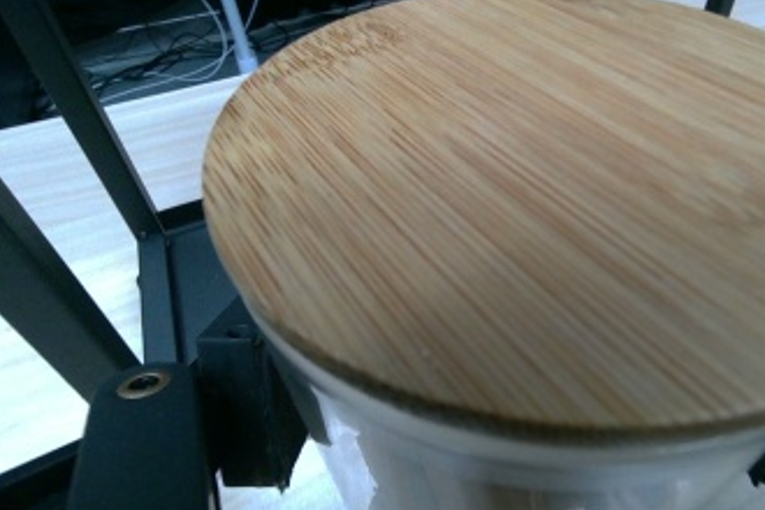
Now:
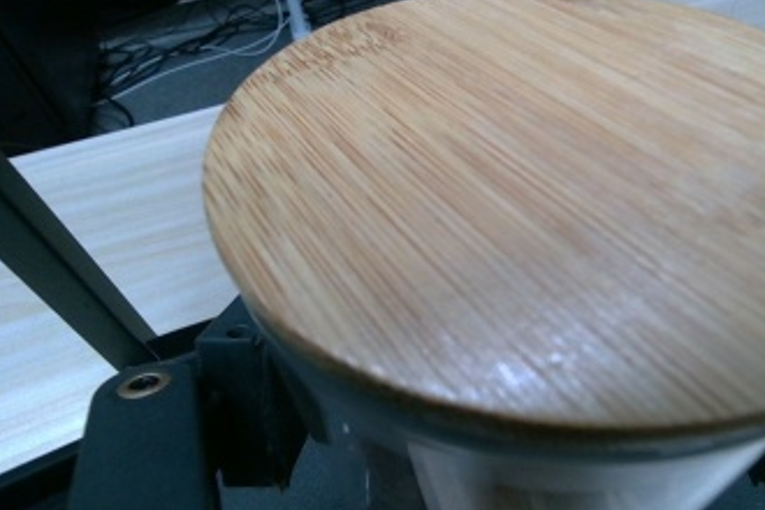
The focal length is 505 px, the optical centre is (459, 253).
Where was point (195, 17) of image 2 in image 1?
[137, 45]
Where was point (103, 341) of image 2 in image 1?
[129, 205]
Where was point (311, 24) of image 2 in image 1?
[256, 52]
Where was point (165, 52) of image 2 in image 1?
[107, 78]
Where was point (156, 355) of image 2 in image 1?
[163, 224]
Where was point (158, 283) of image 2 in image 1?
hidden
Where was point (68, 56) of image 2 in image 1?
[3, 81]
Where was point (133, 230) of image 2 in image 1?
hidden
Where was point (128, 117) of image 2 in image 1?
hidden
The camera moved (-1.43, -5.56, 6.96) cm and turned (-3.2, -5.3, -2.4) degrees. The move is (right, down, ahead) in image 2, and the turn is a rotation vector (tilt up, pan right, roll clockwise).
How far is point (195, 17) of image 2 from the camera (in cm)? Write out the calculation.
Match in image 1: (137, 45)
Lens distortion: small
Without the rotation = (137, 45) rotated by (3.2, 5.3, 2.4) degrees = (201, 11)
Parallax in x = 201 - 195 = 6 px, too small to triangulate
Depth by eye ~ 177.4 cm
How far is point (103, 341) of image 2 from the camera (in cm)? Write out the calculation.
Match in image 1: (129, 205)
Lens distortion: small
Without the rotation = (129, 205) rotated by (3.2, 5.3, 2.4) degrees = (193, 167)
Parallax in y = 167 - 341 = -174 px
Pixels from centre = 167 - 253 = -86 px
Depth = (focal length * move down - pixels from centre * move ahead) / parallax = (505 * (-5.56) - (-86) * 6.96) / (-174) = (-2807.8 - (-598.56)) / (-174) = -2209.24 / (-174) = 12.7 cm
